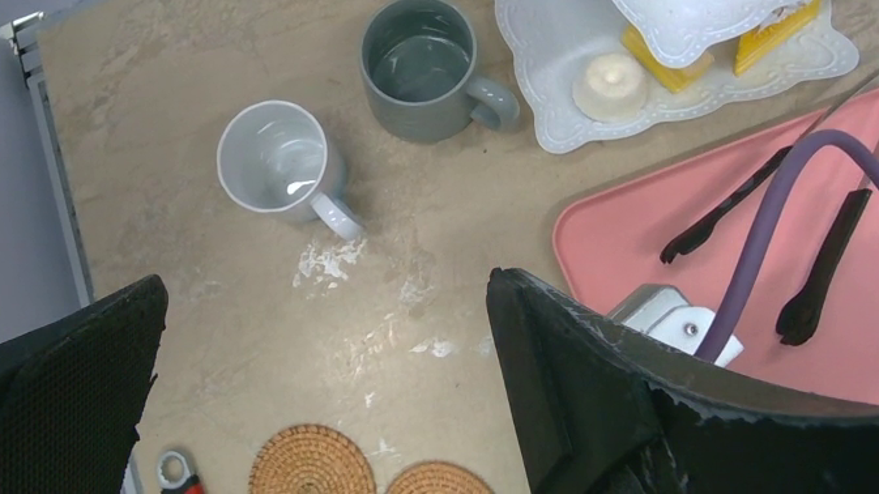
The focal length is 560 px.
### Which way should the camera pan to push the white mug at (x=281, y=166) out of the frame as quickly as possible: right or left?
right

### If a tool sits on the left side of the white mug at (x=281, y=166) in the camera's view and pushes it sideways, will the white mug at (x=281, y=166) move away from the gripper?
no

